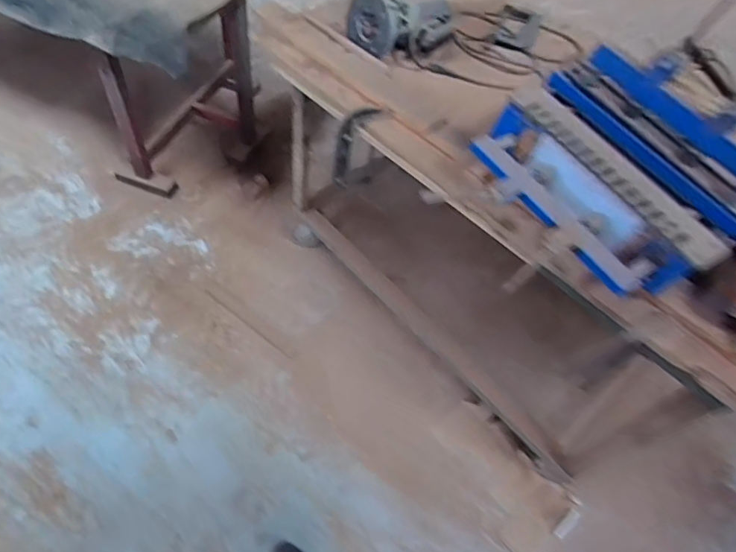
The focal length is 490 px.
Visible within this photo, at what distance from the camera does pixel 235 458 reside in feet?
4.481

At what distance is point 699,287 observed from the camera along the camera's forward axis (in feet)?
2.876

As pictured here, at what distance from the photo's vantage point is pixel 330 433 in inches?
57.38

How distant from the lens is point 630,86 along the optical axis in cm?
91.9

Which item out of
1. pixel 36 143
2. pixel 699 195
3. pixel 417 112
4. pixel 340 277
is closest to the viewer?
pixel 699 195

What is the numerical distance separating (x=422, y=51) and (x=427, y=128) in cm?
25.2

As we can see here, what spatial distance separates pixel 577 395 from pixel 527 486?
1.009 ft

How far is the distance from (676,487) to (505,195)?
119.4cm

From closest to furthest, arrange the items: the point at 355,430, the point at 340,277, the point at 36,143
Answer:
the point at 355,430, the point at 340,277, the point at 36,143

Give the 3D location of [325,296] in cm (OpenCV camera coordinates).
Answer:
(-16.1, 7.4, 176.7)

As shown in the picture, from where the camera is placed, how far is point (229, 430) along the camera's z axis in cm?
139.1

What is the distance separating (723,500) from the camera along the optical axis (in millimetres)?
1553

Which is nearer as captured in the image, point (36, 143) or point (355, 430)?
point (355, 430)

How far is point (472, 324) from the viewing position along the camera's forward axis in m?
1.901

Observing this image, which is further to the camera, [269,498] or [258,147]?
[258,147]

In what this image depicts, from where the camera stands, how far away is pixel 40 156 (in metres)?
1.901

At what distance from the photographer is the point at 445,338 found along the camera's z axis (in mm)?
1461

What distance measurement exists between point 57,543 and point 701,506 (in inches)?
71.19

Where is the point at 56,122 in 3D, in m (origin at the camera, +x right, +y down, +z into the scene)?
(-1.376, -0.675, 2.019)

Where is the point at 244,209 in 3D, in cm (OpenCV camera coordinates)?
(-47.8, -25.3, 182.1)

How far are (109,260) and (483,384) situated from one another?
134.0 centimetres

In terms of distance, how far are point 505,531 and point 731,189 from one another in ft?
3.297

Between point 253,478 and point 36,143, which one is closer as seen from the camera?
point 253,478
